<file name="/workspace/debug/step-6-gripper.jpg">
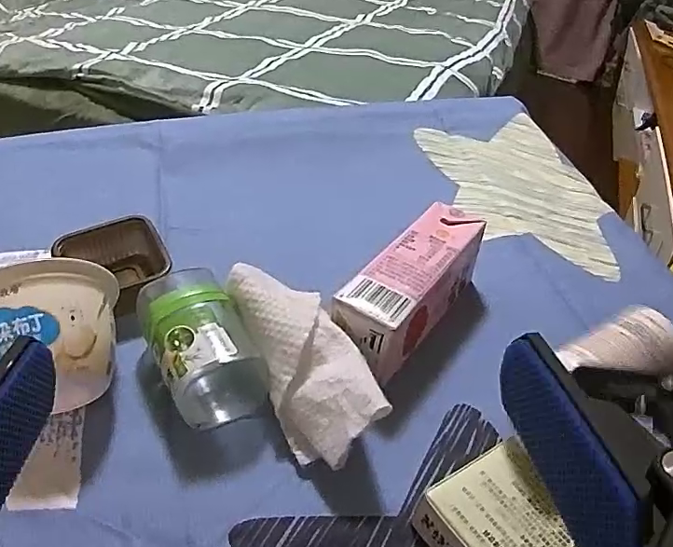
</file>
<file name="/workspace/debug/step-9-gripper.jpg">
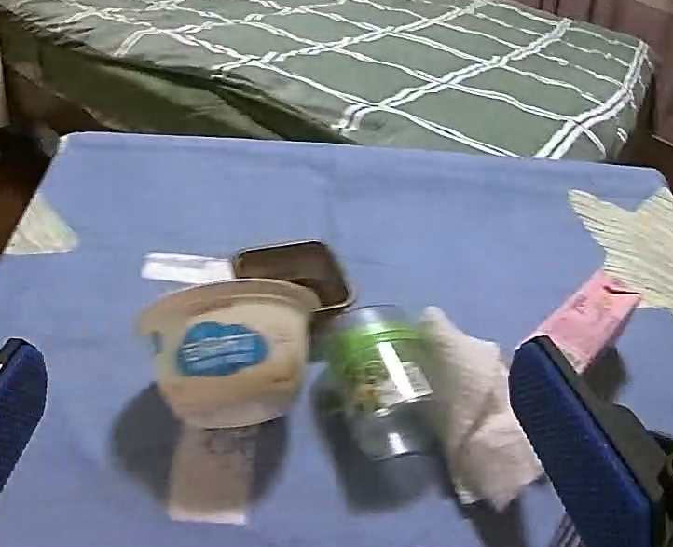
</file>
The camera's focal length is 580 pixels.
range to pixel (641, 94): 166.8 centimetres
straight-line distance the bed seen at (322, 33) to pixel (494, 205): 121.2 centimetres
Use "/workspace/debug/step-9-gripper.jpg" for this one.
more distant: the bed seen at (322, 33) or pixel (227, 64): the bed seen at (322, 33)
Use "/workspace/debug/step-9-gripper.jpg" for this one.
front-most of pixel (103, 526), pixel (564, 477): pixel (564, 477)
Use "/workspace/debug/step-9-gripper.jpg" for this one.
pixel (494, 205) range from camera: 49.9 centimetres
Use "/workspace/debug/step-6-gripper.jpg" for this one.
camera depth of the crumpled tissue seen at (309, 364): 27.8 centimetres
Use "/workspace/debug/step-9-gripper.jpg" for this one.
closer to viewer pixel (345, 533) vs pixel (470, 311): pixel (345, 533)
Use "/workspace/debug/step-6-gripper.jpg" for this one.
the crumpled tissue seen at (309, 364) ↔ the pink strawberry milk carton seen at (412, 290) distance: 6.8 centimetres
